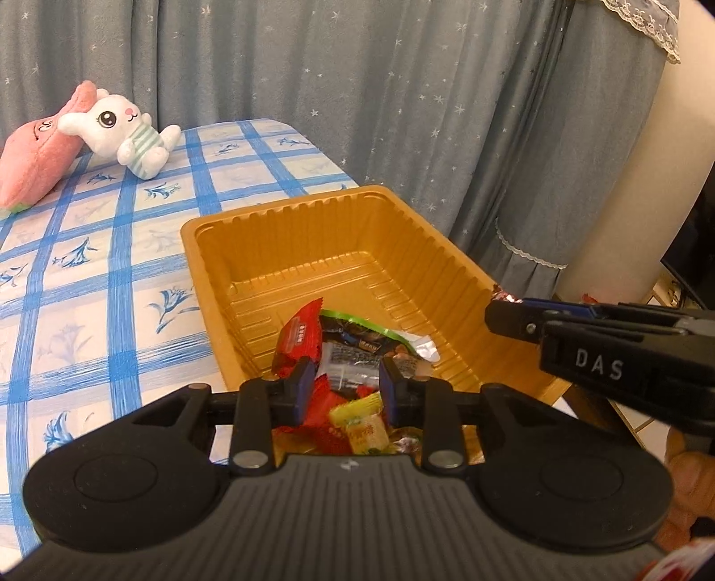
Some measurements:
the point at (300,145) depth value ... 21.4 inches
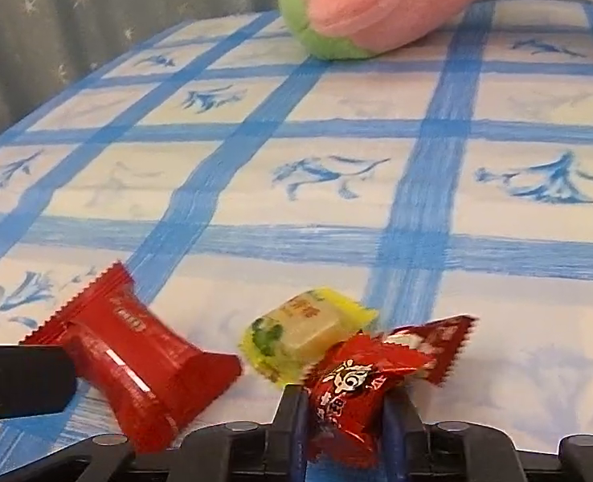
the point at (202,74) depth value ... 18.7 inches
